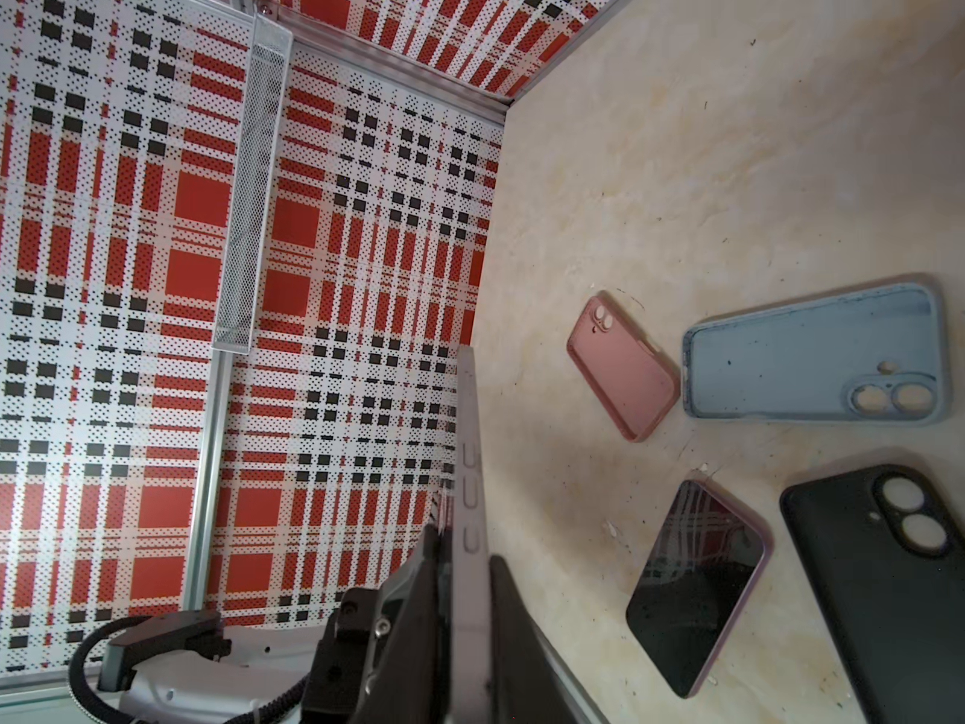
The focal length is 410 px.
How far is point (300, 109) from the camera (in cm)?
69.5
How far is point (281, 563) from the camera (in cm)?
75.6
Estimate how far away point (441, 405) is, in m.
0.84
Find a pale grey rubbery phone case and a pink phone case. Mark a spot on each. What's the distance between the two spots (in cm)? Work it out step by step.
Pale grey rubbery phone case: at (843, 358), depth ≈ 25.2 cm
Pink phone case: at (634, 383), depth ≈ 40.0 cm
Offset in the image plane ≈ 6.9 cm
Depth offset = 40.0 - 25.2 = 14.8 cm
Distance = √(offset in the image plane² + depth offset²) = √(6.9² + 14.8²) = 16.3 cm
